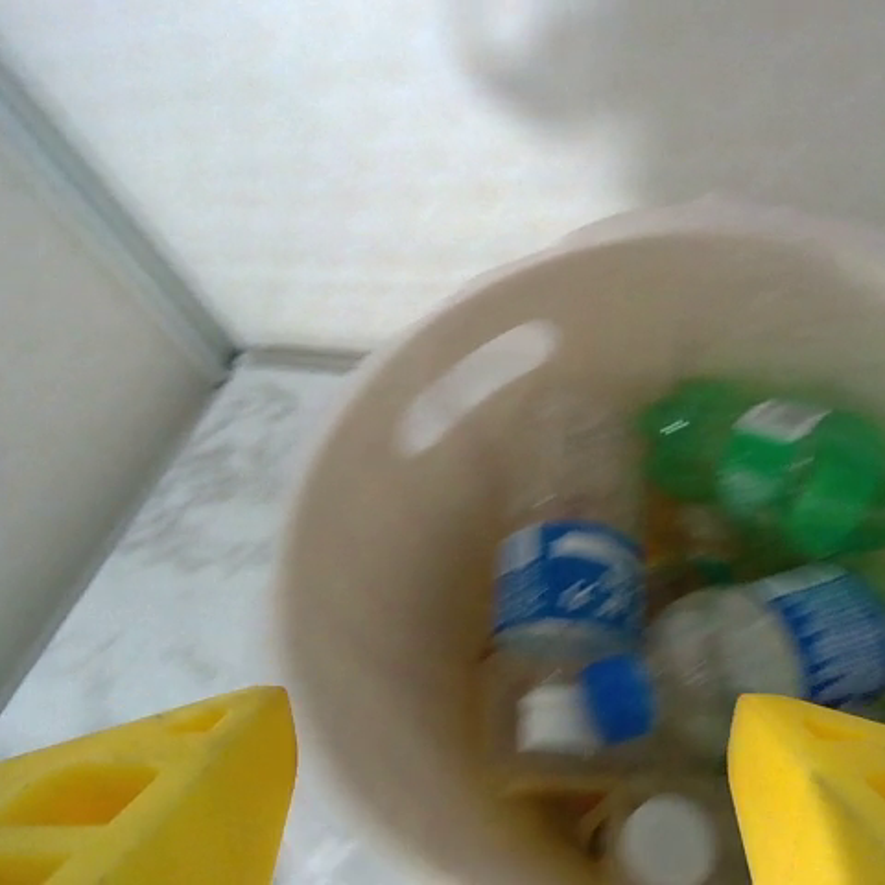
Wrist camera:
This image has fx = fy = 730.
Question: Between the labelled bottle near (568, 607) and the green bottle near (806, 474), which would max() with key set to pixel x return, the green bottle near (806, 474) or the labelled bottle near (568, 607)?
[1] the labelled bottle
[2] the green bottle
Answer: 2

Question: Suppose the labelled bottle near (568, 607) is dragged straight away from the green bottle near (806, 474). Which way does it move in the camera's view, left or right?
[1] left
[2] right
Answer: 1

